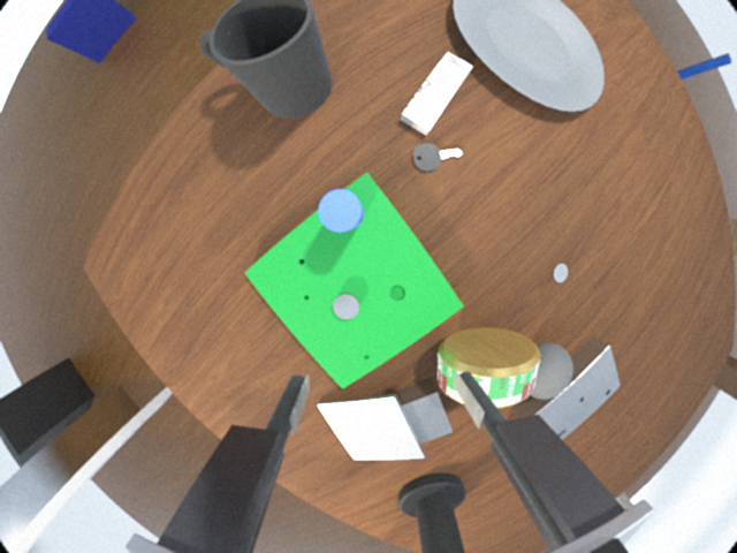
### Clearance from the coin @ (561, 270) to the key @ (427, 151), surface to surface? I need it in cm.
14 centimeters.

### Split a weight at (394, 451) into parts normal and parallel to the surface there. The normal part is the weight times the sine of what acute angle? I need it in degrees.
70°.

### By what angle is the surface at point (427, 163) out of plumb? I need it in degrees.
90°.

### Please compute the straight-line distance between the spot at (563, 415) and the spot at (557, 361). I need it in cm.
10 centimeters.

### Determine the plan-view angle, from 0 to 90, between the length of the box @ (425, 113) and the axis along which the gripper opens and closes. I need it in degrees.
58°.

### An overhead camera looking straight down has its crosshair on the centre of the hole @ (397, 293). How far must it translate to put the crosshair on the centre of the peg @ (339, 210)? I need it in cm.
7 centimeters.

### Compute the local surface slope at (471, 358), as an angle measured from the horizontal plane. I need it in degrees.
90°.

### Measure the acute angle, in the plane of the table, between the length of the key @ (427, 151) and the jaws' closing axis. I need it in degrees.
12°.

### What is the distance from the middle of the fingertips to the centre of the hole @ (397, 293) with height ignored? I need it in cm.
3 centimeters.

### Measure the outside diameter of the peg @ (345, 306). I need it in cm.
2 centimeters.

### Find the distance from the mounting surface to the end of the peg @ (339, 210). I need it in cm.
6 centimeters.

